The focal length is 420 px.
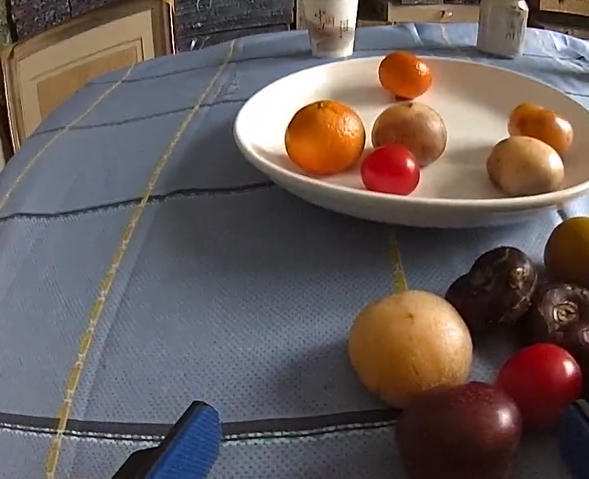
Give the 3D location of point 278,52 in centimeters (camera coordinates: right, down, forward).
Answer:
(-3.1, -25.3, 53.9)

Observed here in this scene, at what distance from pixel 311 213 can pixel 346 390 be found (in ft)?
0.379

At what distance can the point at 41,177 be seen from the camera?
339mm

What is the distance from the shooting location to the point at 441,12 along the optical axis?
1201mm

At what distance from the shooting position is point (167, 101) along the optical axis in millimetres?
446

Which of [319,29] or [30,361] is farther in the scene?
[319,29]

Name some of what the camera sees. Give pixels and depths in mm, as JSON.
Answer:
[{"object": "dark red plum", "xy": [458, 440], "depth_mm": 99}, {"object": "pale yellow fruit", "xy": [410, 339], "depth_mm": 135}, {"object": "red tomato", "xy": [389, 170], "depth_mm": 214}]

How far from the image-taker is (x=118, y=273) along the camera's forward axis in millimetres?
229

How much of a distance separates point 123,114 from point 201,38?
1009 mm

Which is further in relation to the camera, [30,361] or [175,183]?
[175,183]

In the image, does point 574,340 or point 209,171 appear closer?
point 574,340

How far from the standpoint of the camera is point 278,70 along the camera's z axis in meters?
0.479

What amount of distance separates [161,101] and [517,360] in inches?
17.47

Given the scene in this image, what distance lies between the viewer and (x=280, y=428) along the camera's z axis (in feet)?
0.482

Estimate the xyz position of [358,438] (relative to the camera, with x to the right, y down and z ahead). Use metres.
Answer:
(0.021, 0.071, 0.138)

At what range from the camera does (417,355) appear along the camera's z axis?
13.2 cm

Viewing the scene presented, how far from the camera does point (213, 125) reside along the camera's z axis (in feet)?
1.202

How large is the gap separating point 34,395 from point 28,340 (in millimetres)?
38
